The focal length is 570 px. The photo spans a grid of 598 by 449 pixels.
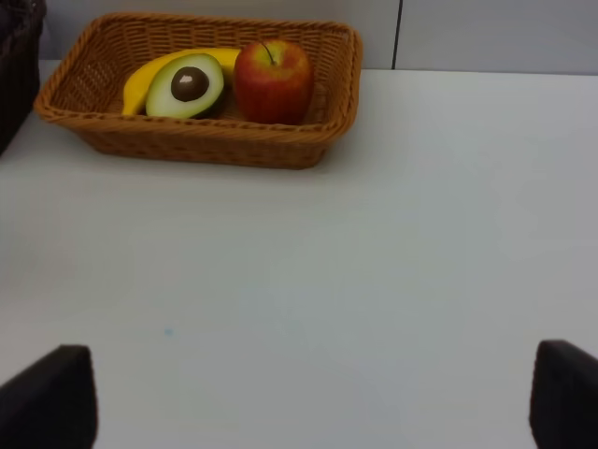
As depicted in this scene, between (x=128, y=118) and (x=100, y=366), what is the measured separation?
224 millimetres

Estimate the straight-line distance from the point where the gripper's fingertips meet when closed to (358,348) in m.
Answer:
0.33

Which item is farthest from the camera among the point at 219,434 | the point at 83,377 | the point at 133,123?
the point at 133,123

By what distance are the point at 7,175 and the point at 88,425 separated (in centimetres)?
50.9

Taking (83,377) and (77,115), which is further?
(77,115)

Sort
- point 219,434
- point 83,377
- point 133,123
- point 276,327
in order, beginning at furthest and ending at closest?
point 133,123 → point 276,327 → point 219,434 → point 83,377

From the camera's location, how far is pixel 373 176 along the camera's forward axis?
0.57m

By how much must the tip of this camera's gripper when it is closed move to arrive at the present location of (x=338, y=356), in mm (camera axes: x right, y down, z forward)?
(26, 70, 313)

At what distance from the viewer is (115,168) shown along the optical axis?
568 mm

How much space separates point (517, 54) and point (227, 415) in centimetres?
53.7

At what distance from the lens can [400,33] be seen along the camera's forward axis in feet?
2.20

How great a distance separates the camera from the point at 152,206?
0.54m

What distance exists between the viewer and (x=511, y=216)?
1.767ft

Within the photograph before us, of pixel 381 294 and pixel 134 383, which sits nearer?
pixel 134 383

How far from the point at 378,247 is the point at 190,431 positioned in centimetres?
22.2

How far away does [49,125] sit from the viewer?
610 millimetres

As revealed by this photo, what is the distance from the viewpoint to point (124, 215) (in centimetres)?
52.6

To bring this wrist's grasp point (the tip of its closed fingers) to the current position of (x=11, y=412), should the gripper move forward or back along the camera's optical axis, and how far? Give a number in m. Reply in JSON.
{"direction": "back", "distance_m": 0.030}

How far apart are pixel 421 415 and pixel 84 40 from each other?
503 mm

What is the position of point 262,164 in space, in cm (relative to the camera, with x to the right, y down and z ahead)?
(-3.9, -6.2, 56.8)

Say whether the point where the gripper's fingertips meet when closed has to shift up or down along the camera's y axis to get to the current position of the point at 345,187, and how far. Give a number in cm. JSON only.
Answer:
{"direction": "up", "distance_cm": 6.8}

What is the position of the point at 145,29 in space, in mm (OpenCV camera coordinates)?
(-179, -226, 661)

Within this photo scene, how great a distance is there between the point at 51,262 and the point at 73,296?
4.3cm

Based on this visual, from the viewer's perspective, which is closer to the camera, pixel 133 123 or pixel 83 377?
pixel 83 377

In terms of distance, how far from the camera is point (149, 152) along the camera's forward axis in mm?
566

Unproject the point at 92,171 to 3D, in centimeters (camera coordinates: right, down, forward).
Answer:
(-20.6, -5.3, 56.4)

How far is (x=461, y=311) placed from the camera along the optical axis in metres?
0.47
